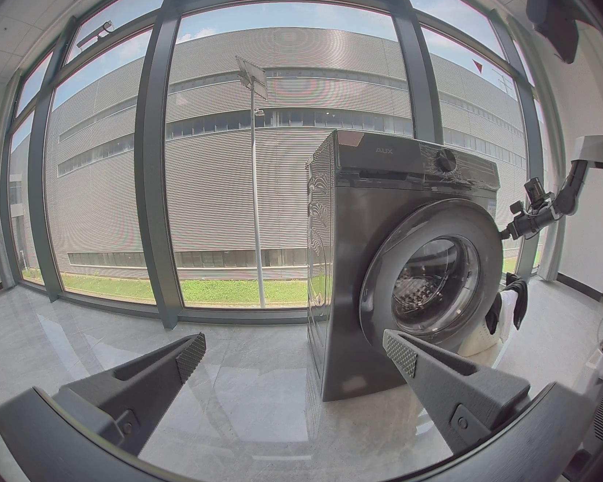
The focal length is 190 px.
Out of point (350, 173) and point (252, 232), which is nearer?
point (350, 173)

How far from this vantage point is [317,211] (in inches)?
22.45

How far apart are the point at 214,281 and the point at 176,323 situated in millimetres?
377

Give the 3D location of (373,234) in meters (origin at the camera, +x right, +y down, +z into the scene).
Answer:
(0.167, -0.016, 0.431)

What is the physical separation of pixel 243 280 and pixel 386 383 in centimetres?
88.3

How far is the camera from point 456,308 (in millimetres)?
513

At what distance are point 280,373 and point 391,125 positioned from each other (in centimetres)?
139.1

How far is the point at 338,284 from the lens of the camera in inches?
17.68

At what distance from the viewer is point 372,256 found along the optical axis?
1.462 feet

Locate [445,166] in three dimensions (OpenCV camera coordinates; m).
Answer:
(0.375, -0.192, 0.406)

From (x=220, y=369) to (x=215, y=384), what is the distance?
0.283ft

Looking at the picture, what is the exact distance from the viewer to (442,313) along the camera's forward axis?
0.540 meters

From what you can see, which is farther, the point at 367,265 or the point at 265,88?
the point at 265,88

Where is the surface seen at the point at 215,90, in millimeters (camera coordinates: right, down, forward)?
(-468, -838, 820)

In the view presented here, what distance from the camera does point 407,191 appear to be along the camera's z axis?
41.4 cm

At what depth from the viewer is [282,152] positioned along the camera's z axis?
0.931 m

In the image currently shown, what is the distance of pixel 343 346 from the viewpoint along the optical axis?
0.496 metres

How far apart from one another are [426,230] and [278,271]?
32.08 inches

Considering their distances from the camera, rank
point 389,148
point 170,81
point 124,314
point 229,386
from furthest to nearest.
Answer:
point 124,314 → point 170,81 → point 229,386 → point 389,148

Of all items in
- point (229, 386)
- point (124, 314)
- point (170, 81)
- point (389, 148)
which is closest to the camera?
point (389, 148)

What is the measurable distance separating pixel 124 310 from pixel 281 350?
1154 millimetres

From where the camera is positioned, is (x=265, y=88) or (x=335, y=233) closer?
(x=335, y=233)

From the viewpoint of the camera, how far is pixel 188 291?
42.10 inches
